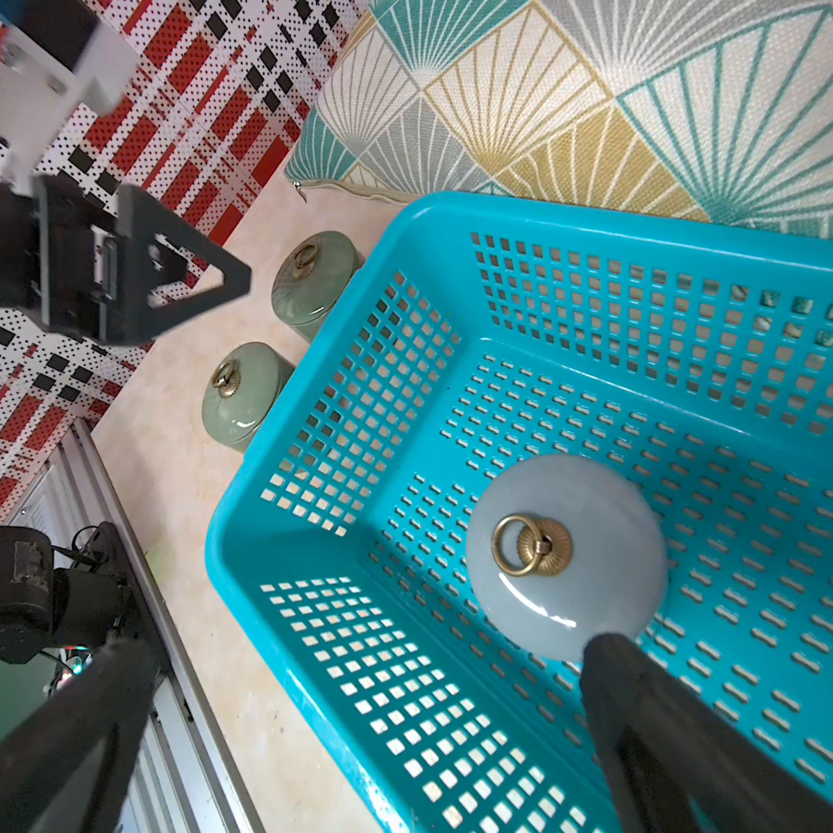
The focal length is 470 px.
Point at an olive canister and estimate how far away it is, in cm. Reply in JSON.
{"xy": [317, 270], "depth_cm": 35.5}
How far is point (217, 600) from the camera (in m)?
0.411
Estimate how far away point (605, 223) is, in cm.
22.5
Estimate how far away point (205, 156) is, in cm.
63.7
